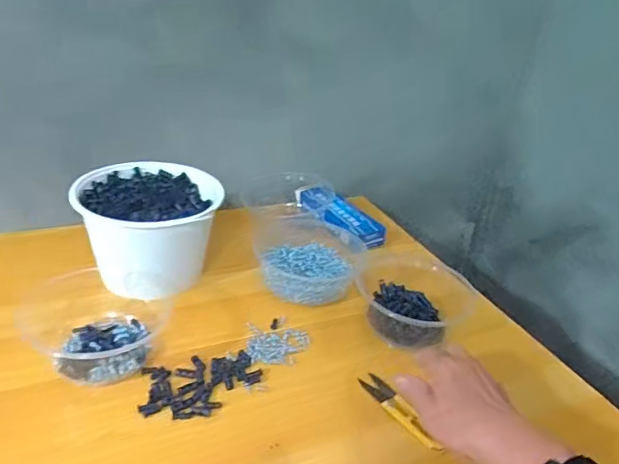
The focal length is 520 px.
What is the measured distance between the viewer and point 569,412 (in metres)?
0.560

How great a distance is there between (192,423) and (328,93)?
41.67 inches

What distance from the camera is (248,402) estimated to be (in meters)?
0.490

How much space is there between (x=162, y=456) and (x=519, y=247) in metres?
0.803

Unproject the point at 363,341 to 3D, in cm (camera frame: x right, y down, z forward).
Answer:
(6.1, 12.4, 58.9)

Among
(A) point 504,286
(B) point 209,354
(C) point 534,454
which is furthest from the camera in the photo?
(A) point 504,286

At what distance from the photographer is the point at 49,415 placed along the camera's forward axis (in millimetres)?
445

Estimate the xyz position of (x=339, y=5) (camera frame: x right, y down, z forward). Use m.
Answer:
(0.073, -0.560, 1.277)

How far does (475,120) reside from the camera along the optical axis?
3.515 ft

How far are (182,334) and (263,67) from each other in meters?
1.001

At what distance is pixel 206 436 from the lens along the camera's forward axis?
1.501ft

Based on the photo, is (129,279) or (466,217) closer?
(129,279)

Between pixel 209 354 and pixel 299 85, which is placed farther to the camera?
pixel 299 85

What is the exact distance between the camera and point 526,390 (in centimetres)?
59.1

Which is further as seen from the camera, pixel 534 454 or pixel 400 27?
pixel 400 27

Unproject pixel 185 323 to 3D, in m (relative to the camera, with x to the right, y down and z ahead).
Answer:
(-0.138, 0.102, 0.577)

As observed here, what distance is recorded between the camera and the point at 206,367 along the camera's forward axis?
1.699 ft

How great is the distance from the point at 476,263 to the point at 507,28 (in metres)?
0.474

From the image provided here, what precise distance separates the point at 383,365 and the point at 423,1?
88.4cm

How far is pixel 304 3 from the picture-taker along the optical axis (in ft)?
4.294

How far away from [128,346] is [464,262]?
820 mm

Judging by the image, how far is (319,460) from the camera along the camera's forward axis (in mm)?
450

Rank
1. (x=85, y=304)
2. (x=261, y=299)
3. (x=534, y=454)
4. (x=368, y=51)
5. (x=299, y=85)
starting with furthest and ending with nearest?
(x=299, y=85) > (x=368, y=51) > (x=261, y=299) > (x=85, y=304) > (x=534, y=454)
